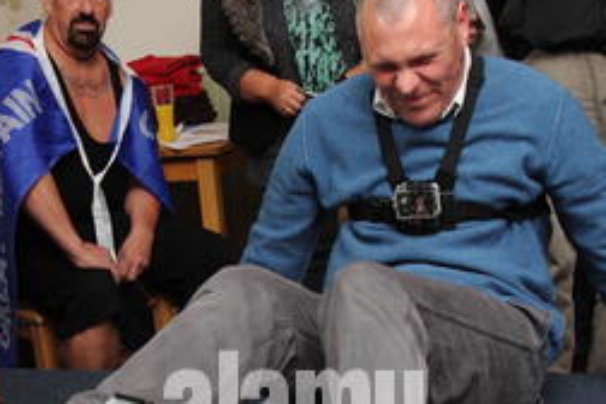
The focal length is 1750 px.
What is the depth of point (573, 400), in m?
3.216
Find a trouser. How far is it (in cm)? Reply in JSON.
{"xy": [340, 335], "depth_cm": 265.4}
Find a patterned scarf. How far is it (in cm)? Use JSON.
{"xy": [306, 6], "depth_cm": 376.2}
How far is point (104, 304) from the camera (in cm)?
373.7
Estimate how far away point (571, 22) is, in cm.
344.2
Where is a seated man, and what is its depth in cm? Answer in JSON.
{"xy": [73, 188], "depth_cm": 387.9}
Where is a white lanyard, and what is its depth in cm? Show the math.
Location: (82, 152)
Opposite edges: (42, 27), (114, 256)
Size in the image = √((114 − 42)² + (256 − 27)²) = 240 px
Real size ≈ 53.0 cm
Depth = focal length × real size / size in the image = 1750 × 53.0 / 240 = 386.5 cm
